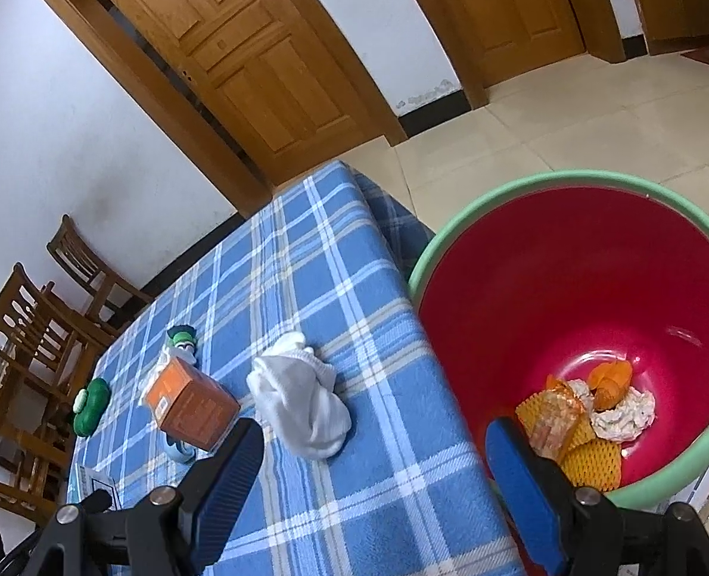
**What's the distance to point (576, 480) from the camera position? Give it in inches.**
11.2 inches

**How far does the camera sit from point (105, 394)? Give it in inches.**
16.6 inches

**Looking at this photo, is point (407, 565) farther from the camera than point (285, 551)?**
No

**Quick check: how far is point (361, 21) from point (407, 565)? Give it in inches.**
68.9 inches

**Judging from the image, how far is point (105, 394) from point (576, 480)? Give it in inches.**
23.9 inches

